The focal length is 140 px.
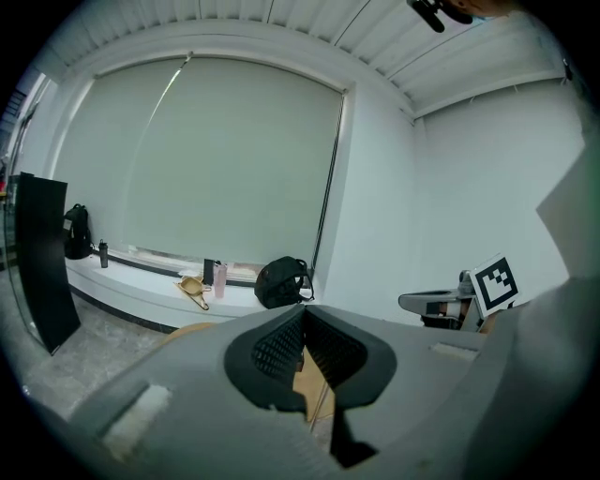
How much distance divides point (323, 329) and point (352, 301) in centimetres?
131.0

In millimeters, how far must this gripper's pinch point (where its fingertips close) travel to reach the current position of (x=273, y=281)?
845

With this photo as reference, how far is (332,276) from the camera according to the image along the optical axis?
1092mm

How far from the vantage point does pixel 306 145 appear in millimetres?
1114

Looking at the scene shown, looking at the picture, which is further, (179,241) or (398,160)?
(398,160)

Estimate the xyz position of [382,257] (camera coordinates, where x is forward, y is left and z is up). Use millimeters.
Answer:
(1255, -780, -191)

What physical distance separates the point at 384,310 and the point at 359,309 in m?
0.439

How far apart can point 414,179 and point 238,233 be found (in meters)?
1.927

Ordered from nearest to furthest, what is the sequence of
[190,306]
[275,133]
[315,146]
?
1. [190,306]
2. [275,133]
3. [315,146]

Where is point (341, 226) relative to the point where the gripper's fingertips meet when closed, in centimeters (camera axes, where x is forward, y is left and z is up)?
(95.5, -29.7, 13.9)

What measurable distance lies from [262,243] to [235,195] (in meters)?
0.424

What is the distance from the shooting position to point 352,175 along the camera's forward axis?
1.043 meters

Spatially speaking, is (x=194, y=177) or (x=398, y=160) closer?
(x=194, y=177)

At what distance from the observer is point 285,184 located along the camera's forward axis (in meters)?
1.109

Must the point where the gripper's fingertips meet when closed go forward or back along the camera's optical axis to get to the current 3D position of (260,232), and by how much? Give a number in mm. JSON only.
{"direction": "forward", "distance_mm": 987}

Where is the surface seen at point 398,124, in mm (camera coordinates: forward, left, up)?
(1174, -1108, 1300)

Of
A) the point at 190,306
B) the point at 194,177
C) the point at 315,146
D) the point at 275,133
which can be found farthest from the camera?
the point at 315,146

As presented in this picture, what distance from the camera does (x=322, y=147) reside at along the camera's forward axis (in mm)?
1165

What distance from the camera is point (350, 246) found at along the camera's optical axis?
1.111 meters

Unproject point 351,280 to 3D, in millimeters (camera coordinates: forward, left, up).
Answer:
(1160, -423, -374)

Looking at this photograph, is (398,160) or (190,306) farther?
(398,160)

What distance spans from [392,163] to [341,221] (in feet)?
2.821

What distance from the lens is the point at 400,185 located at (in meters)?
1.242

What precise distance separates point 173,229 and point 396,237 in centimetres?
197.7

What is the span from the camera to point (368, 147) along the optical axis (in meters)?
1.068

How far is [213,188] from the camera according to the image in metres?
0.930

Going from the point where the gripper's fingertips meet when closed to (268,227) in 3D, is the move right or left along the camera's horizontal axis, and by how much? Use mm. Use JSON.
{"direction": "left", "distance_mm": 275}
